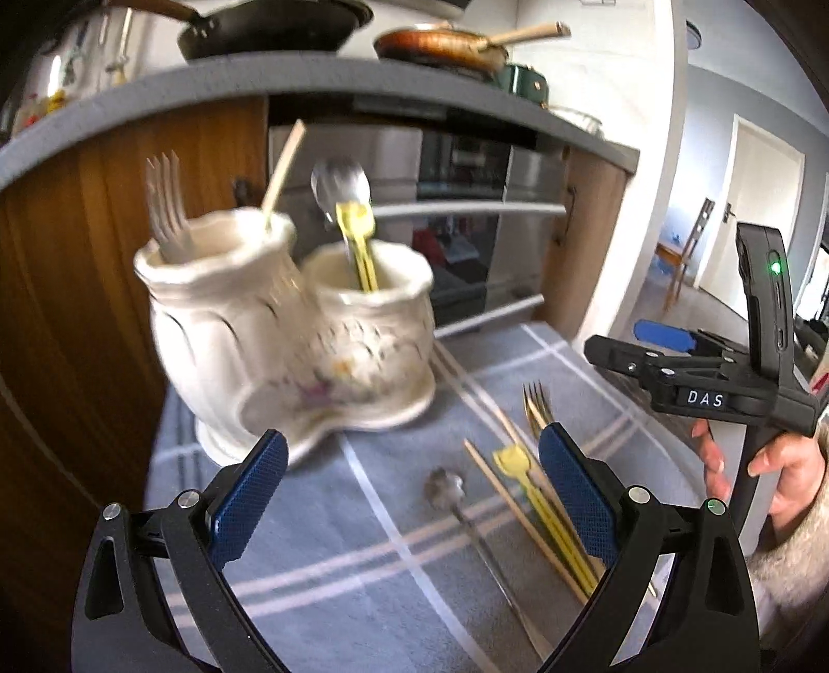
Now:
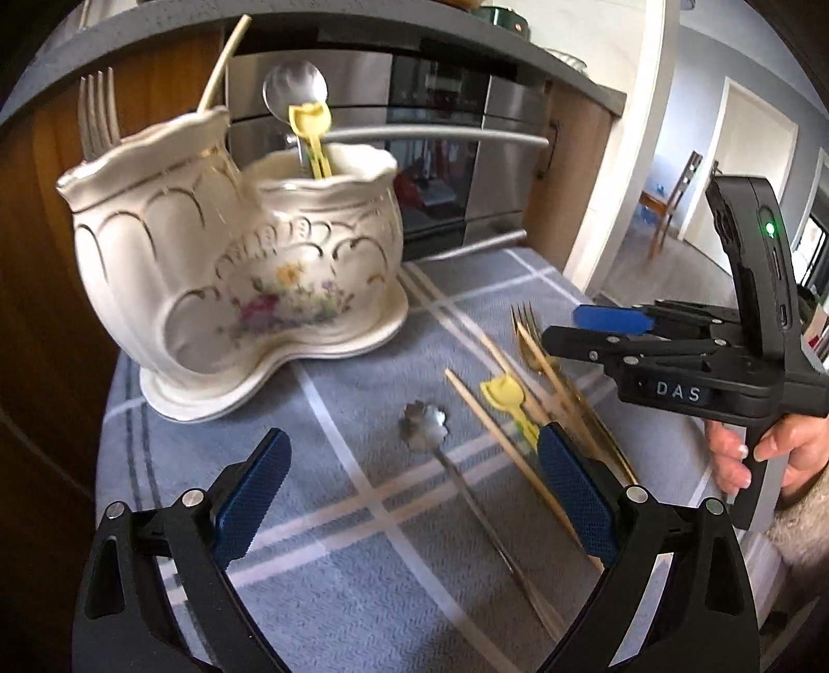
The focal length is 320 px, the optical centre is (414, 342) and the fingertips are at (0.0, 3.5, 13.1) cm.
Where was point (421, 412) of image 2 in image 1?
[443, 476]
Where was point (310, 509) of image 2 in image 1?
[348, 550]
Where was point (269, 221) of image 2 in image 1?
[328, 325]
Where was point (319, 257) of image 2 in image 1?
[369, 356]
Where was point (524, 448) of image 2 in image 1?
[527, 507]
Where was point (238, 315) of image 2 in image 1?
[299, 396]
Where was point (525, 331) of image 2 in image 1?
[534, 406]
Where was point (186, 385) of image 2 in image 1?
[246, 446]
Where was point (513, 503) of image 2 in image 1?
[515, 551]
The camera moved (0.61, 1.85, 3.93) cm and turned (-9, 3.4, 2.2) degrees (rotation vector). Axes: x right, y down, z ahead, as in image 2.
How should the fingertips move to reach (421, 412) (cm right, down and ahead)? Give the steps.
Same point in image 1: (443, 476)
Lens distortion: small
Without the rotation = (443, 476) rotated by (9, -3.4, -2.2) degrees = (427, 419)
Disparity in y = 419 − 412 = 7 px, too small to triangulate
Depth ≈ 17.9 cm
Right of the camera = (x − centre x) × depth ÷ focal length = (421 − 414) × 17.9 ÷ 320 = 0.4 cm
Down from the camera = (y − centre y) × depth ÷ focal length = (412 − 342) × 17.9 ÷ 320 = 3.9 cm
From the fingertips = (right, down, depth) − fingertips = (0.4, 3.9, 17.9) − (0.0, 3.5, 13.1) = (0.4, 0.4, 4.8) cm
Between the fingers? no
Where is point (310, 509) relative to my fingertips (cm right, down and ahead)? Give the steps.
Same point in image 1: (348, 550)
Lens distortion: too large to triangulate
Depth ≈ 13.5 cm
Right of the camera ≈ -5.1 cm
Down from the camera ≈ 8.2 cm
From the fingertips = (right, down, depth) − fingertips = (-5.1, 8.2, 13.5) − (0.0, 3.5, 13.1) = (-5.1, 4.7, 0.4) cm
Between the fingers? no
